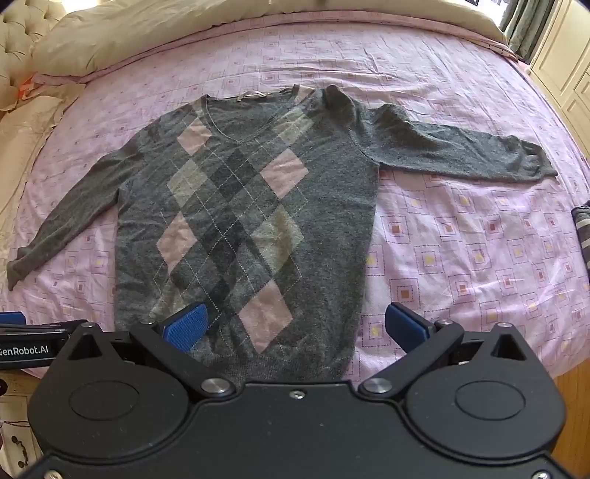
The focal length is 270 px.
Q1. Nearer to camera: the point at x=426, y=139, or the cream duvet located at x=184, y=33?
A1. The point at x=426, y=139

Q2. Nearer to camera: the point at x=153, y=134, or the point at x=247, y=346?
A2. The point at x=247, y=346

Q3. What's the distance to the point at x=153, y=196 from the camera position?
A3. 0.390 m

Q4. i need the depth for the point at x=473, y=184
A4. 0.371 m

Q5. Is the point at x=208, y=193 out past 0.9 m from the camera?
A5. No

